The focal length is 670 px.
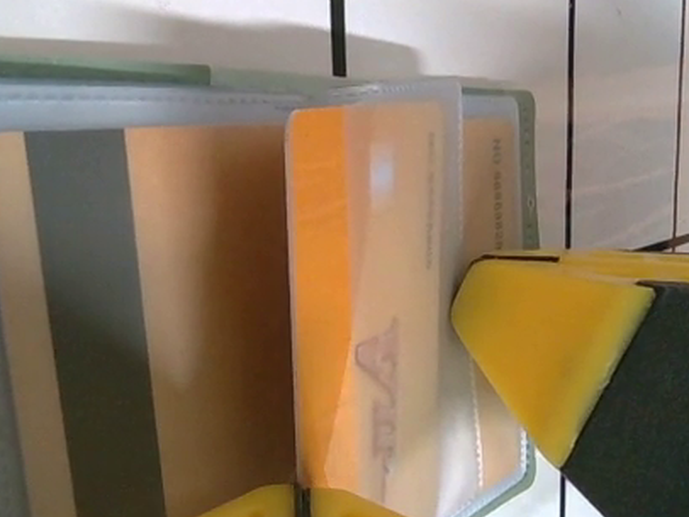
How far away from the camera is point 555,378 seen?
0.393 feet

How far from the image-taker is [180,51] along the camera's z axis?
0.099 metres

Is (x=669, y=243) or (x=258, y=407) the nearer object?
(x=258, y=407)

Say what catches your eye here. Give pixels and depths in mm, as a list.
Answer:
- gold credit card (374, 309): 105 mm

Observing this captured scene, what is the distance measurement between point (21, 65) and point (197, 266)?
1.36 inches

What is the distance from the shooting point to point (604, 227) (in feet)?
0.738

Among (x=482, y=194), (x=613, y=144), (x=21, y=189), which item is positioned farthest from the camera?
(x=613, y=144)

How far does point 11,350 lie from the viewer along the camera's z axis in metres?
0.077

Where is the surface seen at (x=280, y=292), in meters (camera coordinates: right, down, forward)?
(-0.010, 0.006, 0.108)

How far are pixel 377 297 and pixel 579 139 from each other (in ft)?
0.411

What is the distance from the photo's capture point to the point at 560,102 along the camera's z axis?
195 mm

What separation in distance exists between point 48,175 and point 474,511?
122 millimetres

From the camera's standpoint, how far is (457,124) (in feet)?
0.439

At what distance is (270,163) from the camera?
10.5cm

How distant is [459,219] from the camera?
14.0cm

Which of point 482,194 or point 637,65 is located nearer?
point 482,194

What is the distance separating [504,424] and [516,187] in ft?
0.186

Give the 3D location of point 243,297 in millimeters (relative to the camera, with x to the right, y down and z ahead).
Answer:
(-15, 6, 101)
